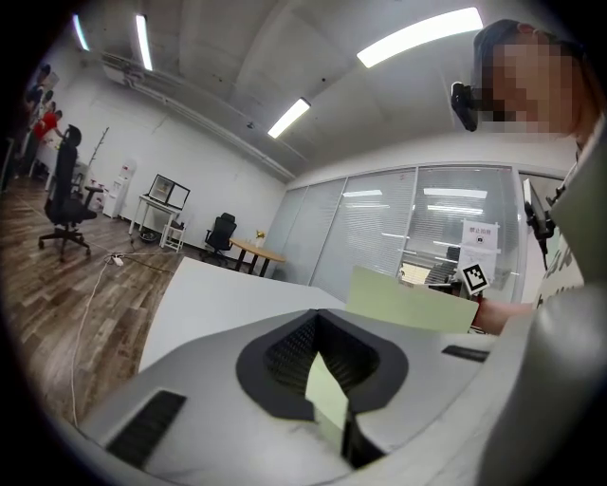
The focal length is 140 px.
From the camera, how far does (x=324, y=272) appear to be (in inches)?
71.99

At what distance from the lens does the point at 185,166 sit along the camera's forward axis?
2.330 m

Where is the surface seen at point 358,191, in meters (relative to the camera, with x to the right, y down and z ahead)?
(0.714, -0.731, 1.920)

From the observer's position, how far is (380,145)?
1.885 metres

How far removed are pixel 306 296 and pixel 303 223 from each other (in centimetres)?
187.2

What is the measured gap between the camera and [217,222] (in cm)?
281.7

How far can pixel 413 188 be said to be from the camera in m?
1.305

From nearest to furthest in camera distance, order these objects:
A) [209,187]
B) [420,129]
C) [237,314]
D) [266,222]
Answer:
[237,314] → [420,129] → [209,187] → [266,222]

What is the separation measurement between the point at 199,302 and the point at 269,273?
2.537 m

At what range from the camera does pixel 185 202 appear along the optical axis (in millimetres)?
2477

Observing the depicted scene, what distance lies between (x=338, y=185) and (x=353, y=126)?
4.601 feet

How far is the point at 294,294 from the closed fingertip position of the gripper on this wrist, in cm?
73.2

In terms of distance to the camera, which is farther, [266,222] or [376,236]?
[266,222]

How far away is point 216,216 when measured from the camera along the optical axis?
9.623ft

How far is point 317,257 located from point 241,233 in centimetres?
222.5

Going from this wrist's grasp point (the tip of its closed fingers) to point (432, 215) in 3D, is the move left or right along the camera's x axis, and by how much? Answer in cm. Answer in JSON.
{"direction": "right", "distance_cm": 118.8}

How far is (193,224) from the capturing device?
2.646 meters

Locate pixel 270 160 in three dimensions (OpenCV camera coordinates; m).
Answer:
(-0.876, -1.917, 3.042)

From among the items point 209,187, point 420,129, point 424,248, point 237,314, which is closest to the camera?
point 237,314

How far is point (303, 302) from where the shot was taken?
2.368 feet

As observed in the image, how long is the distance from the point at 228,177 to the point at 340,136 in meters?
2.709

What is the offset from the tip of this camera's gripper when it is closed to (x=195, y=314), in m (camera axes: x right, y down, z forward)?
(-0.287, 0.127, 0.169)

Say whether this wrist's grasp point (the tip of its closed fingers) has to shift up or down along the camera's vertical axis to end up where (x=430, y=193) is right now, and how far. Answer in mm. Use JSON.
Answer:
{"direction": "up", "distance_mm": 563}

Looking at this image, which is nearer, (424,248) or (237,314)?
(237,314)

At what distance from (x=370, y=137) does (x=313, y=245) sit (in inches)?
87.14

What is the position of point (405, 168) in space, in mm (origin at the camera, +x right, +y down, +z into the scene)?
(1203, -914, 1453)

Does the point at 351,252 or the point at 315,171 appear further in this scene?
the point at 315,171
